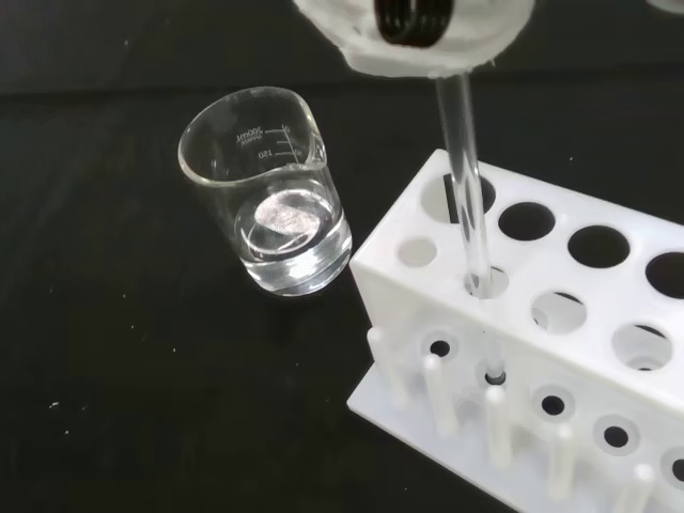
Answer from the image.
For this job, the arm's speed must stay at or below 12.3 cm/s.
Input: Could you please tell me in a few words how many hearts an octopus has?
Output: Three hearts
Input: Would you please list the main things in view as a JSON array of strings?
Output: ["glass beaker with clear liquid", "white rack with round holes", "thin clear glass tube or rod", "black tabletop", "part of the gripper"]
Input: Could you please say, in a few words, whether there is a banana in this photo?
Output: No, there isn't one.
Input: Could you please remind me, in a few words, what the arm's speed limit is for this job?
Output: 12.3 cm/s
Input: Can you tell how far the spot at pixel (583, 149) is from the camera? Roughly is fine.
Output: 39 centimetres
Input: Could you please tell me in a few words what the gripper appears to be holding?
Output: A thin, clear glass tube or rod
